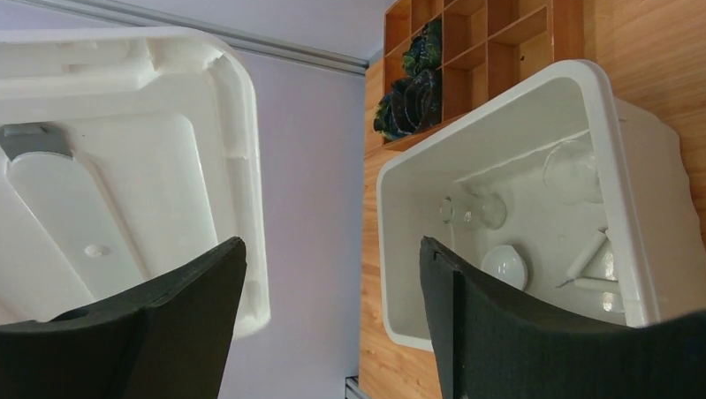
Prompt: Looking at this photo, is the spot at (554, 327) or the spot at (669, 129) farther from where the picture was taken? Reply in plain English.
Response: Seen from the camera, of the spot at (554, 327) and the spot at (669, 129) the further one is the spot at (669, 129).

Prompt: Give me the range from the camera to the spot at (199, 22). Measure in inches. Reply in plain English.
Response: Along the camera's viewing axis, the spot at (199, 22) is 29.6 inches out.

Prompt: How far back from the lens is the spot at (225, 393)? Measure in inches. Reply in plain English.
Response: Relative to the camera, the spot at (225, 393) sits at a depth of 29.6 inches.

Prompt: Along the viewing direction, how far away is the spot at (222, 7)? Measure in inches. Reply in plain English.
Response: Looking through the camera, the spot at (222, 7) is about 27.8 inches away.

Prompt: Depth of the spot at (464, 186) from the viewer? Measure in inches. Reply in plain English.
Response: Along the camera's viewing axis, the spot at (464, 186) is 19.7 inches out.

